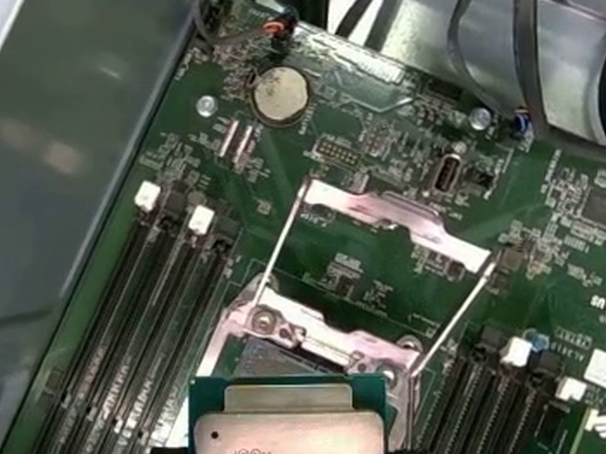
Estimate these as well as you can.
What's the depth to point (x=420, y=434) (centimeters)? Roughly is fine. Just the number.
25

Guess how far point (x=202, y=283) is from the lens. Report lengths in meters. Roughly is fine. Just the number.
0.25

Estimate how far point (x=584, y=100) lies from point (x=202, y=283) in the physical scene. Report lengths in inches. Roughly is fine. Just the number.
6

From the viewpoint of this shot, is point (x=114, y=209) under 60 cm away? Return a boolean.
true

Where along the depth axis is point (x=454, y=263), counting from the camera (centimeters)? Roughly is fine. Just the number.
25

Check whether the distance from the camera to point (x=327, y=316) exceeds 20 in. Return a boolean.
false

